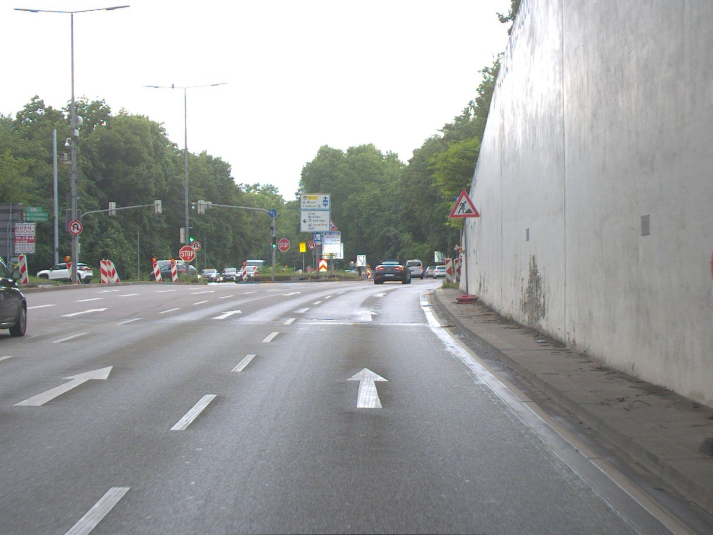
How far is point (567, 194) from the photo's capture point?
22.5 meters

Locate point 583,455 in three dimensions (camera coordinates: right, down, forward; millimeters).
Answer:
(1662, 1366, 11201)

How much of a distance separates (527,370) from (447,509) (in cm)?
990

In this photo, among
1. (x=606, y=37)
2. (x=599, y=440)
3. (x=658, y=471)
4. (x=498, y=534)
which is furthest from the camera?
(x=606, y=37)

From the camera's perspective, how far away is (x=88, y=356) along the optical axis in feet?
63.9

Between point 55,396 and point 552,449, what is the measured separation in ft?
17.2

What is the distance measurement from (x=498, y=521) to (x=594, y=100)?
1231cm

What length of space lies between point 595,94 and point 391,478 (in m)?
10.9

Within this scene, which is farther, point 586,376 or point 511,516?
point 586,376

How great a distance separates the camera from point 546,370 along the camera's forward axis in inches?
688

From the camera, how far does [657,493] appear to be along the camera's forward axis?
9.71 meters

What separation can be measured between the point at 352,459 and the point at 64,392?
16.4 feet

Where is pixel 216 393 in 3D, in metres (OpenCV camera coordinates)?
(-1.40, 1.25, 15.32)

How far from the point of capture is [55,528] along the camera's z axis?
7.94 m

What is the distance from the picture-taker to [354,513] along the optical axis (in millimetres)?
8576

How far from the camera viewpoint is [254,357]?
20106 millimetres

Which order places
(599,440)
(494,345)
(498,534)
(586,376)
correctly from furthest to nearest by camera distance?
(494,345) → (586,376) → (599,440) → (498,534)

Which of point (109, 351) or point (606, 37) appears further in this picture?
point (109, 351)

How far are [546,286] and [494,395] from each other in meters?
9.75

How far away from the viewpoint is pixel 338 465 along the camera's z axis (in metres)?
10.4

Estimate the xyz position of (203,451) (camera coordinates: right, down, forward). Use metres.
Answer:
(-1.10, 1.32, 11.00)

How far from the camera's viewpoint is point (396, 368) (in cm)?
1892

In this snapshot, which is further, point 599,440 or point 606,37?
point 606,37
